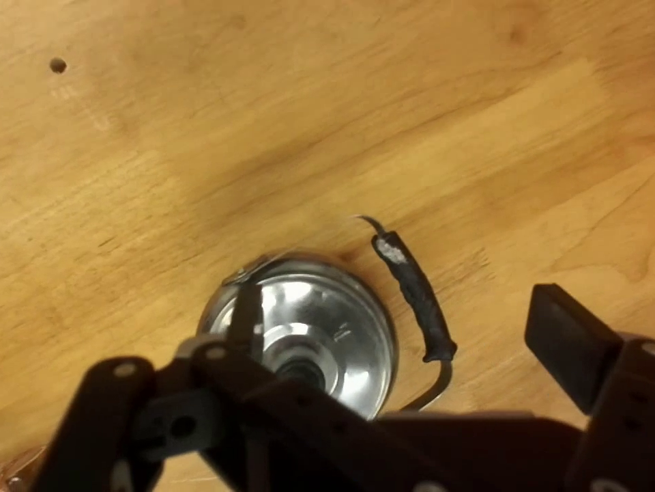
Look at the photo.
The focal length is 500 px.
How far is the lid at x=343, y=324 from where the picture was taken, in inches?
The lid at x=343, y=324 lies at roughly 9.7 inches from the camera.
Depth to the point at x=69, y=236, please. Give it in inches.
The point at x=69, y=236 is at a depth of 12.2 inches.
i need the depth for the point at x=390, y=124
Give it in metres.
The distance from the camera to the point at x=390, y=124 is 0.314 metres.
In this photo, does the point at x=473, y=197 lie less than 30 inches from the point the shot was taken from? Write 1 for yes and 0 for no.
1
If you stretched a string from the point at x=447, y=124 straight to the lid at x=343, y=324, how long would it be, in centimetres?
The segment joining the point at x=447, y=124 and the lid at x=343, y=324 has a length of 15.1 centimetres.
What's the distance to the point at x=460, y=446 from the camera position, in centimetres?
Measured from the camera, the point at x=460, y=446 is 8.9 centimetres away.
